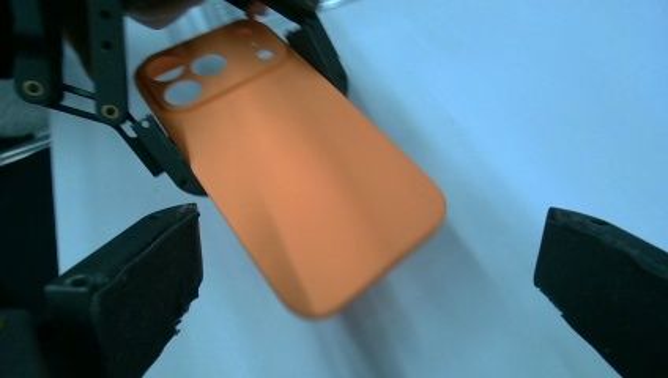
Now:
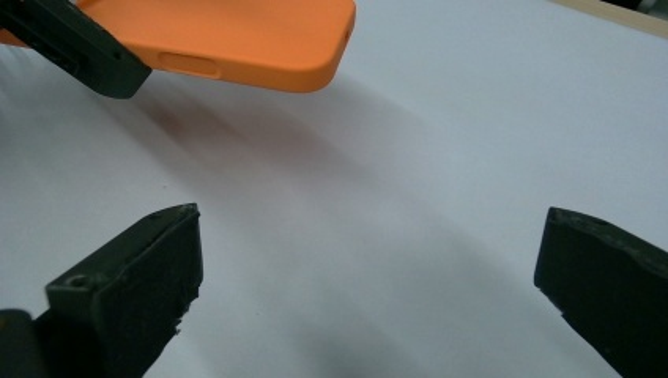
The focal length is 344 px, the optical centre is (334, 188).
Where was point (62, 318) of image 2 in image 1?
on the gripper
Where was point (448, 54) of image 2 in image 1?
[605, 107]
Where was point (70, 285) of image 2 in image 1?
on the gripper
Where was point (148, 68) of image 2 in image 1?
moved
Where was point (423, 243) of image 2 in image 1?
[503, 331]
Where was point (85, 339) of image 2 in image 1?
on the gripper
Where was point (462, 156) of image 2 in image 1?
hidden
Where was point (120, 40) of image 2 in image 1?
moved
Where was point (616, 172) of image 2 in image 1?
out of view
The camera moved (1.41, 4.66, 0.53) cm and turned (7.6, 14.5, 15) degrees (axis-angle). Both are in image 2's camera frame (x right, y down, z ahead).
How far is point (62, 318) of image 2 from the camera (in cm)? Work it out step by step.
Match in image 1: it moves with the camera, so can't triangulate
Depth: about 5.1 cm
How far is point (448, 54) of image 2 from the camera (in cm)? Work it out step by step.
Match in image 1: (605, 107)
Lens distortion: small
Without the rotation = (605, 107) rotated by (-7.6, -14.5, -15) degrees = (462, 115)
Shift in y = 115 - 54 = 61 px
Pixels from centre = 115 - 188 = -73 px
Depth = (focal length * move down - pixels from centre * move ahead) / shift = (344 * 4.66 - (-73) * 0.53) / 61 = (1603.04 - (-38.69)) / 61 = 1641.73 / 61 = 26.9 cm
